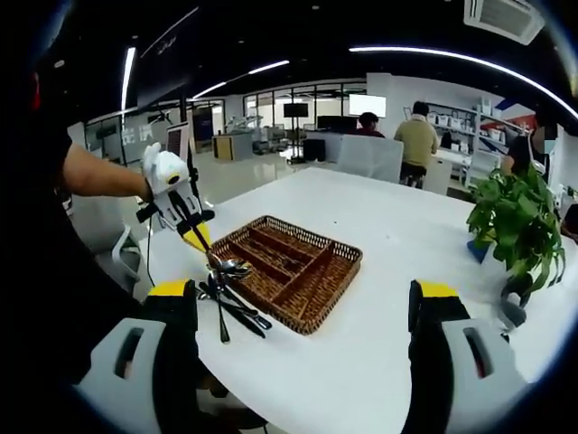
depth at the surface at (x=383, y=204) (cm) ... 82
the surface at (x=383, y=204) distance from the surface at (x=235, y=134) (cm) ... 510
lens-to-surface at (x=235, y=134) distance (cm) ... 500
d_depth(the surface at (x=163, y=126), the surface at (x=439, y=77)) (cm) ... 170
